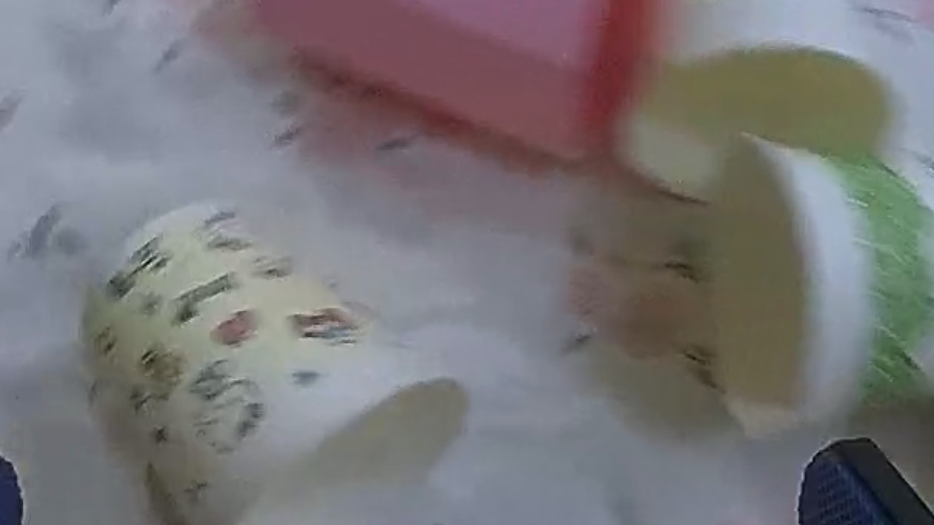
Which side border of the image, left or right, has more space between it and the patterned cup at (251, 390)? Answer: Right.
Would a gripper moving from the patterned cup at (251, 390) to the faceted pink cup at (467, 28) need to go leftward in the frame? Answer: No.
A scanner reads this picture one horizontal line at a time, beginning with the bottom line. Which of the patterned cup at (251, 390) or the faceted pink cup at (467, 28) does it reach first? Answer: The patterned cup.
